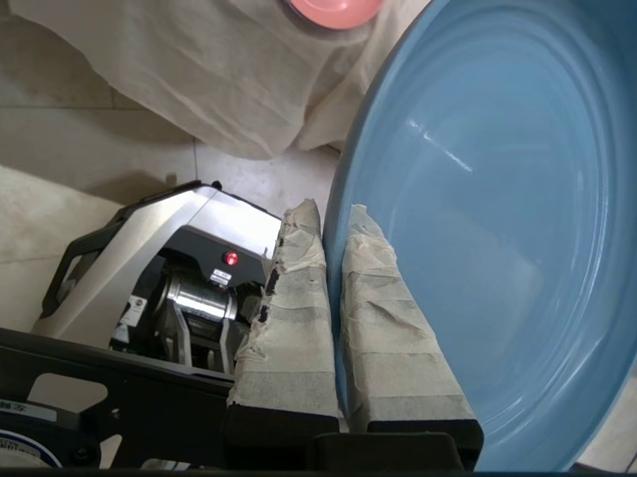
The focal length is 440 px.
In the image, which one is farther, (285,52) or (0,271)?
(0,271)

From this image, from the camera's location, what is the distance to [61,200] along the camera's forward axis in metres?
0.922

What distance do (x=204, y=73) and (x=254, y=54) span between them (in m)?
0.082

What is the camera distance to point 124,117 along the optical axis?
0.955m

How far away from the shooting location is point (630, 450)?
2406 millimetres

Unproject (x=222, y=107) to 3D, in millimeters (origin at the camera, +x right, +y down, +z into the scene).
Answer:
(-158, -215, 711)

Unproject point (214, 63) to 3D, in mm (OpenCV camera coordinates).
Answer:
(-157, -265, 655)

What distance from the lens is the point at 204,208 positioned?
0.846 m

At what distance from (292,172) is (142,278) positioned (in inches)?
20.12

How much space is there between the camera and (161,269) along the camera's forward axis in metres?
0.880

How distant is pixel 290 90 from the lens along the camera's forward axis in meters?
0.721

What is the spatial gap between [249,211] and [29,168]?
0.474 m

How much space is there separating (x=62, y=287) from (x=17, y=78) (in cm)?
43.9

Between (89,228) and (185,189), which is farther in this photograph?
(89,228)

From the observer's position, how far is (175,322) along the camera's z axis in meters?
0.860

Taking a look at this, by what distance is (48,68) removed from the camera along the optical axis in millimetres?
868

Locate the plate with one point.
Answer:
(506, 218)

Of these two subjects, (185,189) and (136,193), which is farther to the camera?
(136,193)
